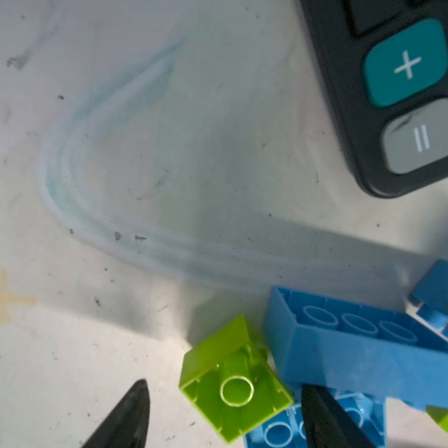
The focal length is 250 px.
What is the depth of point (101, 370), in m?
0.12
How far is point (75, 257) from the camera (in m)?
0.10
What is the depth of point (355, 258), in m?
0.11
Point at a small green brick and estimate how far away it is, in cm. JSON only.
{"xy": [230, 385], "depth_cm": 9.4}
